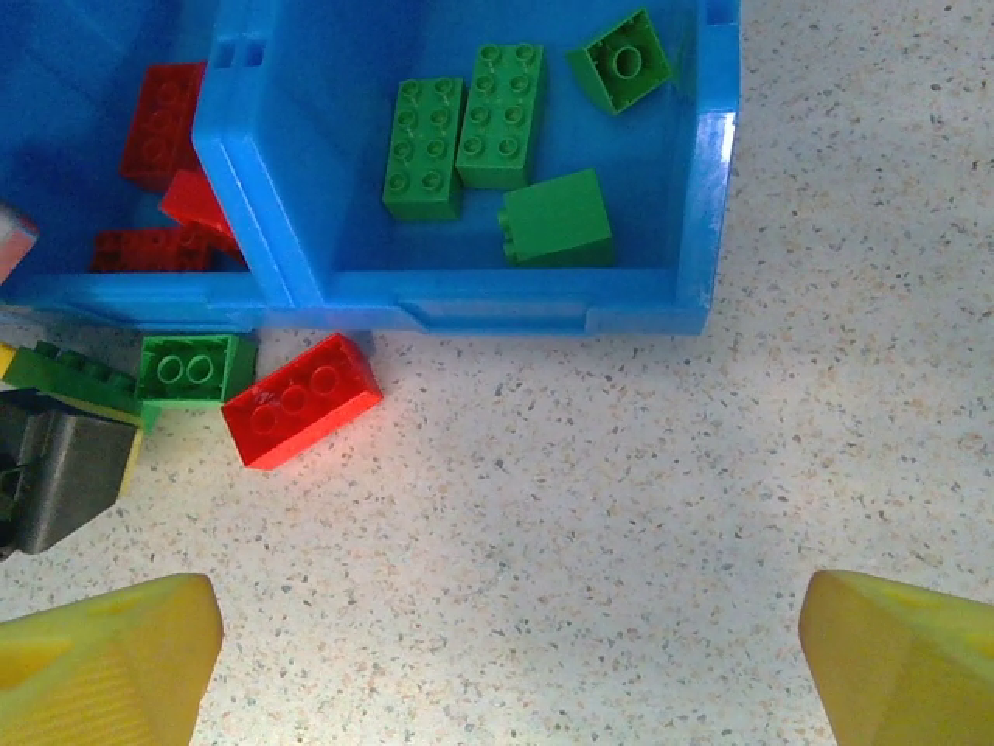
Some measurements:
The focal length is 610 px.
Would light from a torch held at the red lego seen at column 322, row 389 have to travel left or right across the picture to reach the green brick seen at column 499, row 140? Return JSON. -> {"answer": "right"}
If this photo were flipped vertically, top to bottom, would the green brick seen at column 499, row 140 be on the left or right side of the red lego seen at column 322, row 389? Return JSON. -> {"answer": "right"}
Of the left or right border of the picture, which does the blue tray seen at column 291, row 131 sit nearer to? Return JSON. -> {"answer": "left"}
